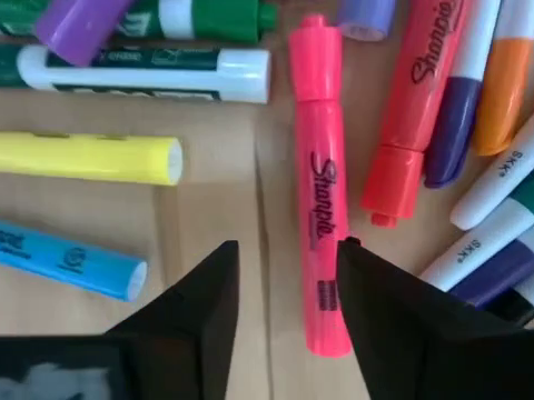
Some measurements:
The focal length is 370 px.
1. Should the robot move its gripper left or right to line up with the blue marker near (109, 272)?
left
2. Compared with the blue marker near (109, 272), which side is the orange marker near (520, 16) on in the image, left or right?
right
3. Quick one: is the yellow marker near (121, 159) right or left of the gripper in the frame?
left
